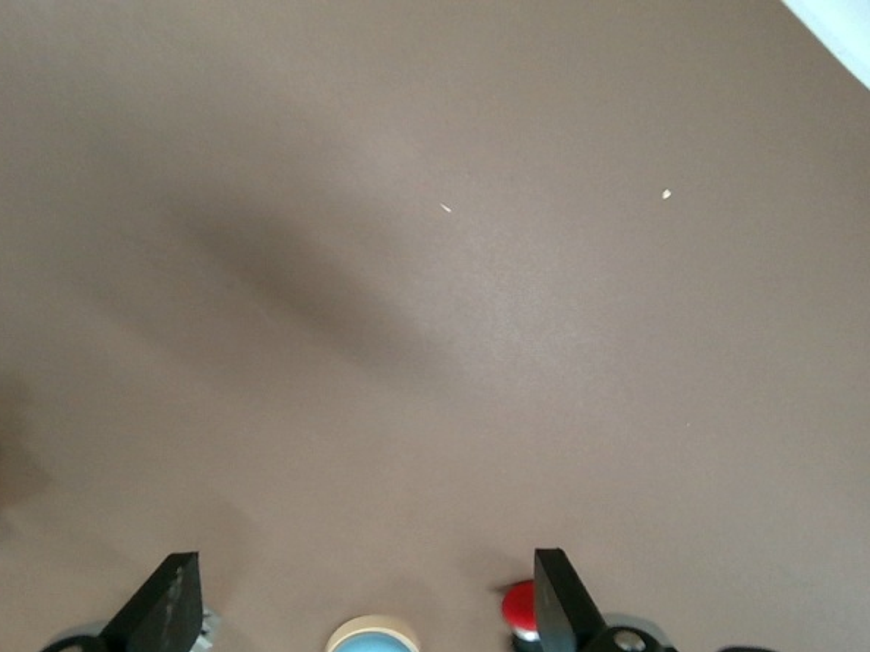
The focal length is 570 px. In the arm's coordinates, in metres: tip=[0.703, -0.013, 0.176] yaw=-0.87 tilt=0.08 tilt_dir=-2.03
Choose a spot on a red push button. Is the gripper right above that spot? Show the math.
Red push button: at (517, 602)
Spot straight below the gripper: (373, 397)
Error right in the image: about 0.088 m
Error up in the image: about -0.132 m
Image right, in the arm's axes = (cos(yaw), sin(yaw)) = (cos(-0.87), sin(-0.87)) = (0.645, -0.764)
Image up, in the arm's axes = (-sin(yaw), cos(yaw)) = (0.764, 0.645)
Move = error right * image right + error up * image up = 0.088 * (0.645, -0.764) + (-0.132) * (0.764, 0.645) = (-0.044, -0.152) m
Goal = tip + move = (0.703, -0.013) + (-0.044, -0.152) = (0.659, -0.165) m
Distance to move = sqrt((-0.044)^2 + (-0.152)^2) = 0.158 m
Lined up (within 0.02 m)? 0.158 >= 0.02, so no
